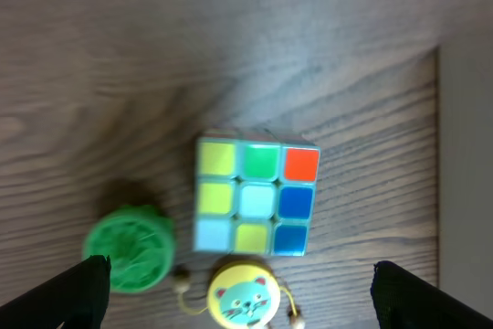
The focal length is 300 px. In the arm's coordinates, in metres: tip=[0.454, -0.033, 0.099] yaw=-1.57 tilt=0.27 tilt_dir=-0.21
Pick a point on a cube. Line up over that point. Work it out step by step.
Cube: pixel (256, 163)
Where the gripper would land: (236, 217)
Gap right in the image ≈ 0.010 m
Gap up in the image ≈ 0.026 m
Image right, in the arm's axes = (cos(yaw), sin(yaw)) = (cos(-1.57), sin(-1.57)) = (0.001, -1.000)
Image up, in the arm's axes = (-sin(yaw), cos(yaw)) = (1.000, 0.001)
Move = gap right × image right + gap up × image up = 0.010 × (0.001, -1.000) + 0.026 × (1.000, 0.001) = (0.026, -0.010) m
New position = tip + move = (0.454, -0.033) + (0.026, -0.010) = (0.480, -0.043) m
Distance to move = √(0.026² + (-0.010)²) = 0.028 m
Lined up already (within 0.02 m)? 0.028 ≥ 0.02, so no
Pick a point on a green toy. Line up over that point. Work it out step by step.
Green toy: pixel (131, 237)
Where the gripper would land: (236, 217)
Gap right in the image ≈ -0.061 m
Gap up in the image ≈ -0.025 m
Image right, in the arm's axes = (cos(yaw), sin(yaw)) = (cos(-1.57), sin(-1.57)) = (0.001, -1.000)
Image up, in the arm's axes = (-sin(yaw), cos(yaw)) = (1.000, 0.001)
Move = gap right × image right + gap up × image up = -0.061 × (0.001, -1.000) + (-0.025) × (1.000, 0.001) = (-0.025, 0.061) m
New position = tip + move = (0.454, -0.033) + (-0.025, 0.061) = (0.429, 0.028) m
Distance to move = √((-0.025)² + 0.061²) = 0.066 m
Lined up already (within 0.02 m)? 0.066 ≥ 0.02, so no
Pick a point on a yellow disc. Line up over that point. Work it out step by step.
Yellow disc: pixel (245, 289)
Where the gripper would land: (236, 217)
Gap right in the image ≈ 0.008 m
Gap up in the image ≈ -0.071 m
Image right, in the arm's axes = (cos(yaw), sin(yaw)) = (cos(-1.57), sin(-1.57)) = (0.001, -1.000)
Image up, in the arm's axes = (-sin(yaw), cos(yaw)) = (1.000, 0.001)
Move = gap right × image right + gap up × image up = 0.008 × (0.001, -1.000) + (-0.071) × (1.000, 0.001) = (-0.071, -0.008) m
New position = tip + move = (0.454, -0.033) + (-0.071, -0.008) = (0.383, -0.041) m
Distance to move = √((-0.071)² + (-0.008)²) = 0.071 m
Lined up already (within 0.02 m)? 0.071 ≥ 0.02, so no
